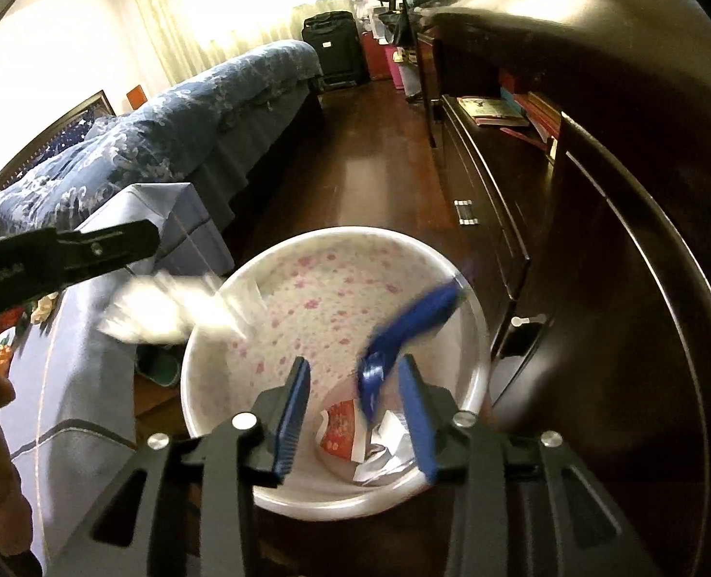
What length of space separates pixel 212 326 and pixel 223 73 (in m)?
0.896

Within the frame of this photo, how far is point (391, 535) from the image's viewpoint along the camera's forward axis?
35.0 cm

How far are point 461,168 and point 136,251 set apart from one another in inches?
23.90

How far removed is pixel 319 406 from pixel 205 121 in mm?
757

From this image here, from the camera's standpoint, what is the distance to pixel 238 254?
99.3 cm

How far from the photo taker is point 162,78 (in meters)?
2.171

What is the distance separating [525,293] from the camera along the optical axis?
28.2cm

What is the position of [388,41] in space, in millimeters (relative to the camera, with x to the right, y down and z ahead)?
(181, -1373, 1223)

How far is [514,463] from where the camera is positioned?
0.195 feet

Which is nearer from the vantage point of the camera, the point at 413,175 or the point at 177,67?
the point at 413,175

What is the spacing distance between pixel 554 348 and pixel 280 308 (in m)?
0.259

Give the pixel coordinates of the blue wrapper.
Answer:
(413, 325)

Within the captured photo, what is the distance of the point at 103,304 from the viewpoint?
0.165 meters

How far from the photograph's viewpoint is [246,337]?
265 millimetres

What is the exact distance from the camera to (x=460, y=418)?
0.245ft

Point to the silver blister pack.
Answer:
(161,311)

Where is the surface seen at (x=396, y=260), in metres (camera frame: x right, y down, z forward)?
(0.034, -0.024, 0.248)

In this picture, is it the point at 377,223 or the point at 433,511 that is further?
the point at 377,223

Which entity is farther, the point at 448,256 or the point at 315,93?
the point at 315,93
